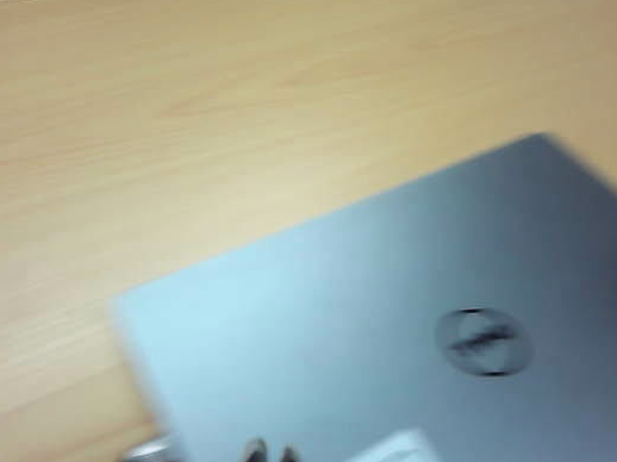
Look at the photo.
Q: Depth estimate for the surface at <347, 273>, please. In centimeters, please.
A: From where the picture was taken, the surface at <347, 273> is about 30.3 cm away.
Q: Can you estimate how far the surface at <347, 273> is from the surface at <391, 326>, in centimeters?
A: Between the surface at <391, 326> and the surface at <347, 273>, the distance is 4.1 cm.
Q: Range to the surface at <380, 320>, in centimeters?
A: The surface at <380, 320> appears at a camera distance of 28.4 cm.
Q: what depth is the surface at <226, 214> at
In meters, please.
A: The distance between the lens and the surface at <226, 214> is 0.357 m.
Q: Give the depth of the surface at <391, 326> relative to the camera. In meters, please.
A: The z-distance from the camera to the surface at <391, 326> is 0.282 m.
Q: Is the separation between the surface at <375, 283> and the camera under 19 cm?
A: no
